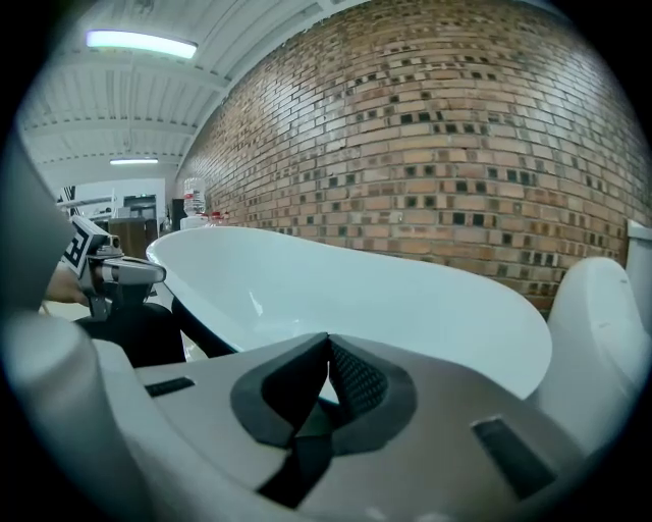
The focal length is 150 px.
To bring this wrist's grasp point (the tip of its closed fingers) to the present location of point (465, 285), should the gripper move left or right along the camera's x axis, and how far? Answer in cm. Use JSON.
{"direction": "right", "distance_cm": 43.2}

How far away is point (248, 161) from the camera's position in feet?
3.397

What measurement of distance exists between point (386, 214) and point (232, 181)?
137.3 cm

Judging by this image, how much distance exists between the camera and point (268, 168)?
3.016 ft

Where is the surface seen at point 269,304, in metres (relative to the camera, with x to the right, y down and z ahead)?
(-0.322, 0.258, 0.819)

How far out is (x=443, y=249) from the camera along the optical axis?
50.2cm

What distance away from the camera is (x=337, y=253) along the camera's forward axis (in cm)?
70.4

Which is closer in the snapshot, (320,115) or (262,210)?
(320,115)

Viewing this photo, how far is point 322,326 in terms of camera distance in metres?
0.718

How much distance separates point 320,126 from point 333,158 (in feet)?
0.710

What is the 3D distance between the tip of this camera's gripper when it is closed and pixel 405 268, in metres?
0.528

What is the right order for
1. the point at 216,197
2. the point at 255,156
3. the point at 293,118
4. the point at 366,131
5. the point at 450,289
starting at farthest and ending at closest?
the point at 216,197
the point at 255,156
the point at 293,118
the point at 366,131
the point at 450,289

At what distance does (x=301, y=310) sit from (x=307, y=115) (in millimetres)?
1088

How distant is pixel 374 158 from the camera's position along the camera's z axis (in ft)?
1.876

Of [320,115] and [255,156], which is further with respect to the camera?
[255,156]

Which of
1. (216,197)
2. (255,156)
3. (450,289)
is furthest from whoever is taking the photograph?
(216,197)

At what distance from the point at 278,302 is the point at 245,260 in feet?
1.028

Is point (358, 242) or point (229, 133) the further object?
point (229, 133)

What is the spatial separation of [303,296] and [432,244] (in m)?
0.640

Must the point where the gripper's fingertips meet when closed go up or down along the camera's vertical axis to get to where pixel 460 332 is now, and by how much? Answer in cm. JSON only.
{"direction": "down", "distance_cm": 18.0}

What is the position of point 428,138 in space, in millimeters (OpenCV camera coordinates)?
(393, -465, 440)

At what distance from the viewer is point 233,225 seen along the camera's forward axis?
129.8cm

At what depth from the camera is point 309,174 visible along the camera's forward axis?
2.490 ft

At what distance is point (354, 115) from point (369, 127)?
11.2cm

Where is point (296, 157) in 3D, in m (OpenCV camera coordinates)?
(-0.169, -0.576, 0.780)

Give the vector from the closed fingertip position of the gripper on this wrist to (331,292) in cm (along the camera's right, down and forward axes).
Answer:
(3.0, 10.5, 60.7)

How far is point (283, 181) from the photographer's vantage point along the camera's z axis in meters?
0.866
